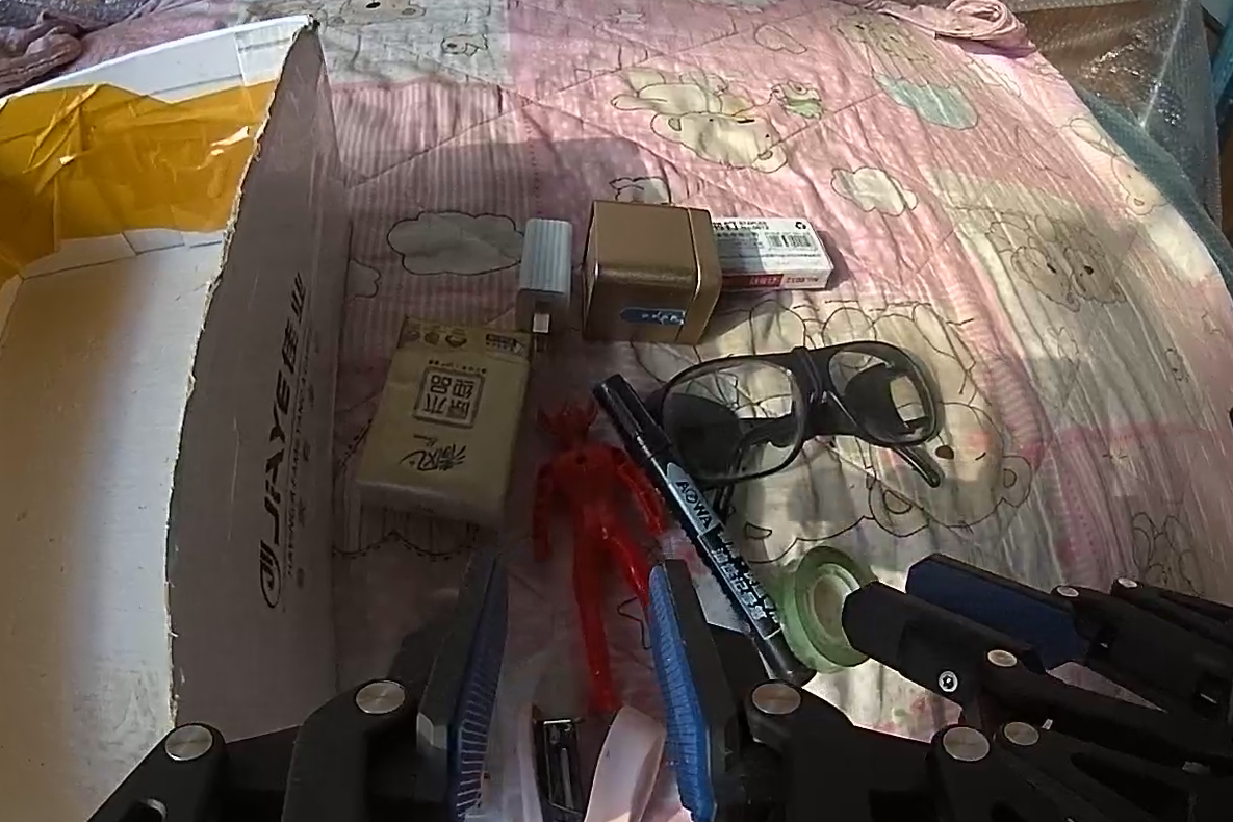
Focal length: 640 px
Query: To push the red toy toward the tape roll, should I put my hand on the left or right side of the red toy, as seen from the camera?
a) right
b) left
Result: b
Query: Suppose the red toy and the tape roll swapped spots. In the image, which side of the red toy would the tape roll then be on: left or right?
a) left
b) right
Result: a
